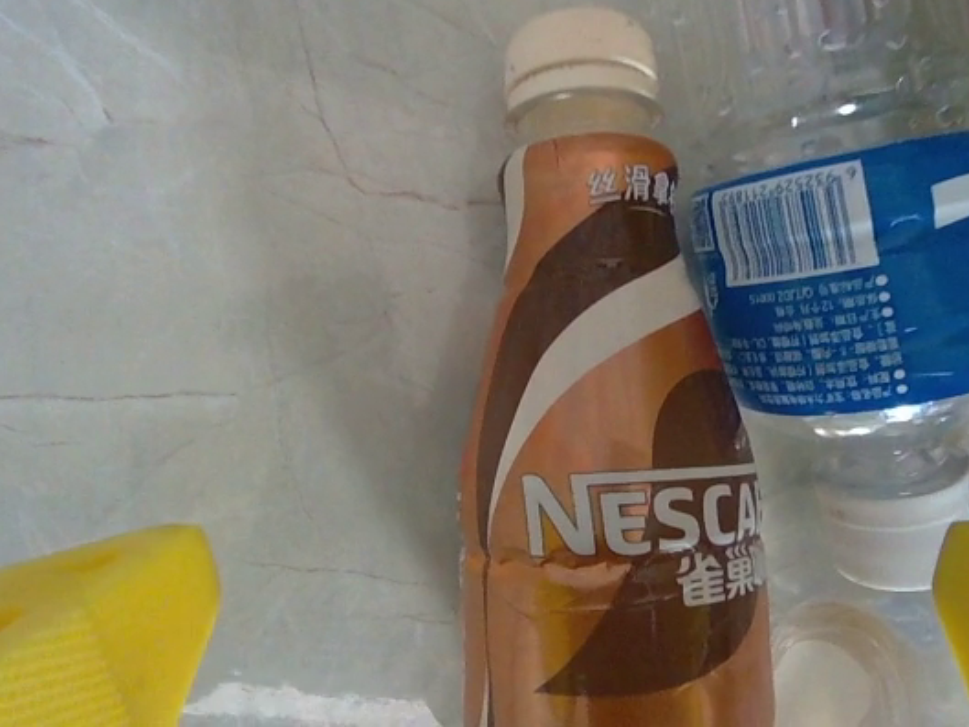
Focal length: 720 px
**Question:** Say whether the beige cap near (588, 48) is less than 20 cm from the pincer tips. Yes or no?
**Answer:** Yes

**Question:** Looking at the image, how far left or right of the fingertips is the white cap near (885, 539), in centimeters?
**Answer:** 6 cm to the right

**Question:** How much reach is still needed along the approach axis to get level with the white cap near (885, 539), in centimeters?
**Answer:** 4 cm

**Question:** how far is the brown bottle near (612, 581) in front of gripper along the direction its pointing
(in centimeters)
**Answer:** 1 cm

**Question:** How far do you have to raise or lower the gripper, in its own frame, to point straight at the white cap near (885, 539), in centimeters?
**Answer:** 4 cm down

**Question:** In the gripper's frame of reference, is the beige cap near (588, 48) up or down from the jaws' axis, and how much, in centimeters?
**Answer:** 5 cm up

